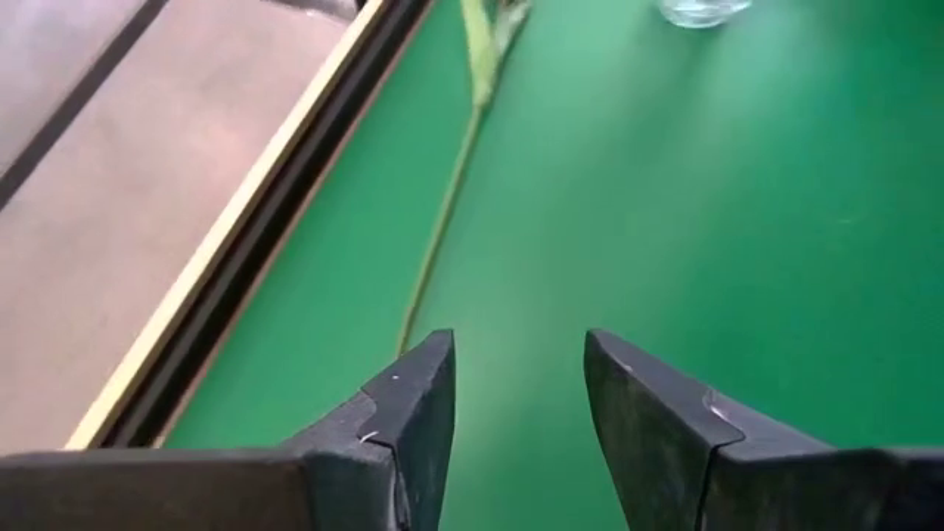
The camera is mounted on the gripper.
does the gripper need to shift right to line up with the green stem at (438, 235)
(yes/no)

No.

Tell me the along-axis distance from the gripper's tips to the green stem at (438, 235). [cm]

18.6

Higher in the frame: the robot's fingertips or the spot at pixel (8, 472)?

The robot's fingertips.

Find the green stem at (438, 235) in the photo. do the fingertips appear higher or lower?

Lower.

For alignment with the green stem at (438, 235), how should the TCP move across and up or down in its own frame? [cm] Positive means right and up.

-3.4, -2.5

